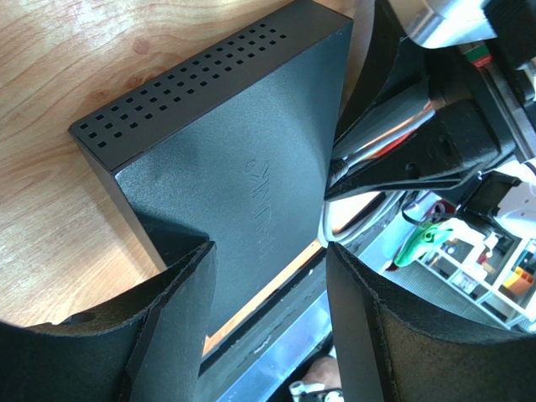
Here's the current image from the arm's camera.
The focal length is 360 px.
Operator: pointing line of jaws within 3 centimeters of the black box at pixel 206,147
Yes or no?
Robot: No
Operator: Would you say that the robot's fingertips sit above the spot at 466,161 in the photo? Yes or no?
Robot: No
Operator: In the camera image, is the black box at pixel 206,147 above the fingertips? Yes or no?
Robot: Yes
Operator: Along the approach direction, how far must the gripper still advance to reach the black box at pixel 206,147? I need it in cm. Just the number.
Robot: 0.6
